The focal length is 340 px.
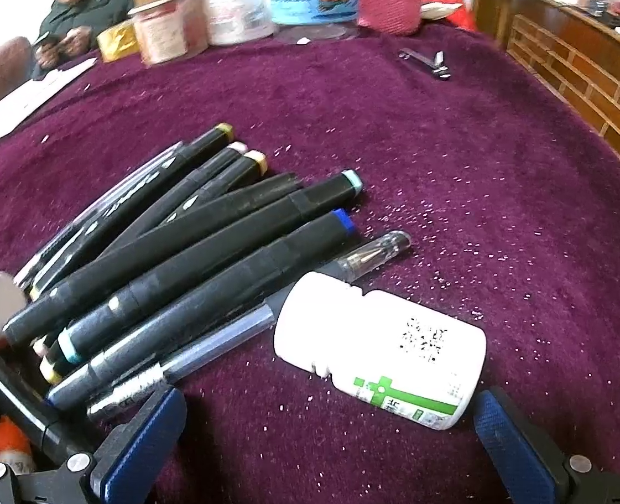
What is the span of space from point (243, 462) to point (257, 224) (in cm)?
9.0

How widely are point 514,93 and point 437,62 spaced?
0.10 metres

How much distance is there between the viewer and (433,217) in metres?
0.16

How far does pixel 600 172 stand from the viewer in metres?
0.13

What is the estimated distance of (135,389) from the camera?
10.3 centimetres

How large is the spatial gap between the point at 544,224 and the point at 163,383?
19.2 centimetres

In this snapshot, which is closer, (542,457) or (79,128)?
(542,457)

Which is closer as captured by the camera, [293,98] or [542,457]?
[542,457]

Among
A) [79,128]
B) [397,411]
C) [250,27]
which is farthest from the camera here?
[250,27]

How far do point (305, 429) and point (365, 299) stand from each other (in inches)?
1.91

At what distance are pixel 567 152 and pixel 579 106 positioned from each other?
79.8 centimetres

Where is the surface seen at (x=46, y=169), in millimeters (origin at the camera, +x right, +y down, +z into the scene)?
(-230, -80, 225)

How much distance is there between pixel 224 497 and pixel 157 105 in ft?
0.96

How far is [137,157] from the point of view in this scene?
209 mm

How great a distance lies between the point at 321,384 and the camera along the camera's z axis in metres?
0.11

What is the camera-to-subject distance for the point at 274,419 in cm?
10.4

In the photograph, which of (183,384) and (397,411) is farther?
(183,384)

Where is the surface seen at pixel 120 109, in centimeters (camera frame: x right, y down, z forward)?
(-17.9, -14.0, 26.7)

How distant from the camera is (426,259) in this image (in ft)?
0.47

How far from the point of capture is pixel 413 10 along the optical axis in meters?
0.31

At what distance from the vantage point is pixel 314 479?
9.0 cm

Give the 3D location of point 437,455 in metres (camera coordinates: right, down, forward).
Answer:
(0.042, 0.067, 0.092)

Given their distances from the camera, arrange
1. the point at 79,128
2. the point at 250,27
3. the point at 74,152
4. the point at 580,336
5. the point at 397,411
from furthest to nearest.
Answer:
the point at 250,27 > the point at 79,128 > the point at 74,152 > the point at 580,336 > the point at 397,411
